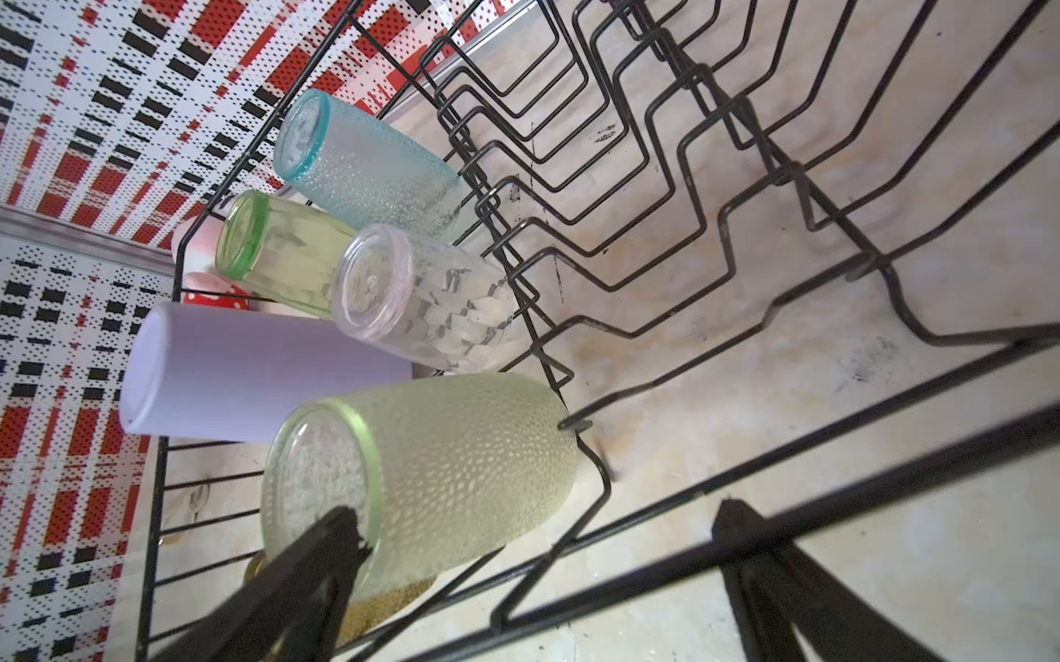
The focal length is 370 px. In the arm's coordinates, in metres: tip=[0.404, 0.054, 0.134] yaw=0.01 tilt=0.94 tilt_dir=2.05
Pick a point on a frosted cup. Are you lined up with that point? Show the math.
Frosted cup: at (469, 502)
Spot straight below the gripper: (655, 498)
Gap right in the image ~ -0.033 m
Gap up in the image ~ 0.005 m
Image right, in the arm's axes = (cos(yaw), sin(yaw)) = (cos(0.01), sin(0.01)) = (1.000, 0.010)
Image up, in the arm's axes = (-sin(yaw), cos(yaw)) = (-0.010, 1.000)
Move = gap right * image right + gap up * image up = -0.033 * (1.000, 0.010) + 0.005 * (-0.010, 1.000) = (-0.033, 0.005) m
New position = tip + move = (0.404, 0.054) + (-0.033, 0.005) = (0.371, 0.059) m
Distance to move = sqrt((-0.033)**2 + 0.005**2) = 0.033 m
Lined up (within 0.02 m)? 0.033 >= 0.02, so no
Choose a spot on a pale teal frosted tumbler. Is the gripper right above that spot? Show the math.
Pale teal frosted tumbler: at (351, 164)
Spot straight below the gripper: (655, 498)
Gap right in the image ~ -0.106 m
Gap up in the image ~ 0.154 m
Image right, in the arm's axes = (cos(yaw), sin(yaw)) = (cos(0.01), sin(0.01)) = (1.000, 0.010)
Image up, in the arm's axes = (-sin(yaw), cos(yaw)) = (-0.010, 1.000)
Move = gap right * image right + gap up * image up = -0.106 * (1.000, 0.010) + 0.154 * (-0.010, 1.000) = (-0.108, 0.153) m
New position = tip + move = (0.404, 0.054) + (-0.108, 0.153) = (0.296, 0.207) m
Distance to move = sqrt((-0.108)**2 + 0.153**2) = 0.187 m
Lined up (within 0.02 m)? 0.187 >= 0.02, so no
